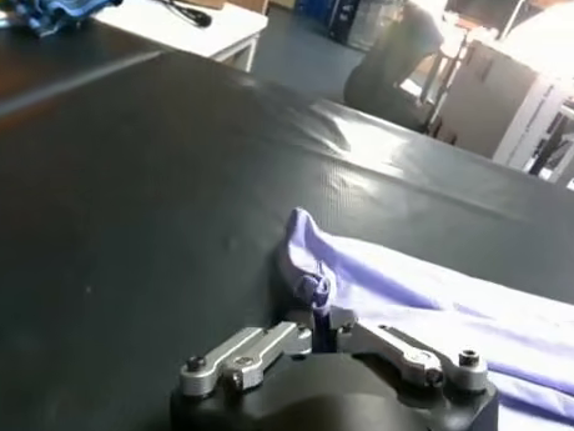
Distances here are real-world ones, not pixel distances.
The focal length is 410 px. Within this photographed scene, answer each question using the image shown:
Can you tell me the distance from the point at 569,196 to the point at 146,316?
57.3 centimetres

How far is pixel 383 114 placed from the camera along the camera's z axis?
260.2cm

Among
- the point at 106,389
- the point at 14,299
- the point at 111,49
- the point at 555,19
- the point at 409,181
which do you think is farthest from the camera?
the point at 555,19

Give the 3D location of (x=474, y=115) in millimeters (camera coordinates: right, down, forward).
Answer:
(705, -374, 1507)

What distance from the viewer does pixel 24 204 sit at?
0.811ft

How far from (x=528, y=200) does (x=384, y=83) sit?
7.368ft

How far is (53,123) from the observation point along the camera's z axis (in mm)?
330

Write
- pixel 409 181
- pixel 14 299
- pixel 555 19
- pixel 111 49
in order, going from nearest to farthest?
pixel 14 299 < pixel 409 181 < pixel 111 49 < pixel 555 19

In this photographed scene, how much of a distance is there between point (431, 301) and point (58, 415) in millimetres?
208

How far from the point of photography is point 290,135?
441 millimetres

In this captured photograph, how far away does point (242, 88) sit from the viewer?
1.711 ft

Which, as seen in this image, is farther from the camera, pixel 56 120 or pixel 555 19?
pixel 555 19

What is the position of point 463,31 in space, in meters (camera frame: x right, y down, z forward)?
(0.910, -0.942, 2.067)

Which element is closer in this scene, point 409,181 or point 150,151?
point 150,151

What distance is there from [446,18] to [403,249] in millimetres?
2233

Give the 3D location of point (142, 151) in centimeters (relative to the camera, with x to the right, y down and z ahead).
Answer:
(-11.5, -5.1, 33.2)

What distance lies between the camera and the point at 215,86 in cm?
49.8

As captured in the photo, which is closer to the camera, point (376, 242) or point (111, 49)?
point (376, 242)

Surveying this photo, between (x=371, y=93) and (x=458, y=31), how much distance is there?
645 millimetres

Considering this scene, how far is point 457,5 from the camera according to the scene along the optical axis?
205.0 centimetres

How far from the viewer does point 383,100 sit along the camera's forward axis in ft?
8.460

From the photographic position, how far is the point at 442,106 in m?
1.880

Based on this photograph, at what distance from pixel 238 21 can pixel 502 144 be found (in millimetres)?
871
